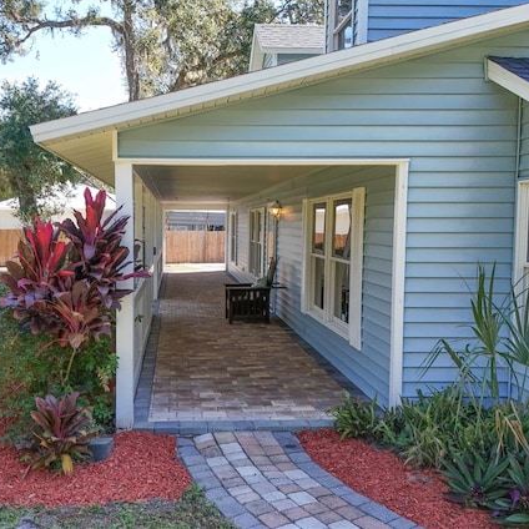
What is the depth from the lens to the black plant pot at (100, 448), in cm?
373.2
